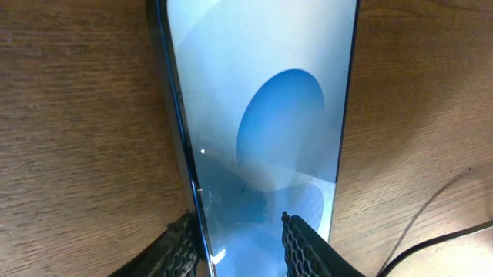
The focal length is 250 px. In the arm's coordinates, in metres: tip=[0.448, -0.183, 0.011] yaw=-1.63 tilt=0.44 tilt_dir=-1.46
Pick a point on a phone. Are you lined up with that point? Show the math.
Phone: pixel (254, 54)
Going straight down, the gripper lands at: (238, 217)
Error right in the image ~ 0.005 m
Error up in the image ~ 0.062 m
Image right, in the arm's axes = (cos(yaw), sin(yaw)) = (cos(-1.63), sin(-1.63)) = (-0.059, -0.998)
Image up, in the arm's axes = (-sin(yaw), cos(yaw)) = (0.998, -0.059)
Move = error right * image right + error up * image up = 0.005 * (-0.059, -0.998) + 0.062 * (0.998, -0.059) = (0.062, -0.009) m
Goal = tip + move = (0.448, -0.183) + (0.062, -0.009) = (0.510, -0.192) m
Length of the move = sqrt(0.062**2 + (-0.009)**2) = 0.063 m
Lined up (within 0.02 m)? 0.063 >= 0.02, so no
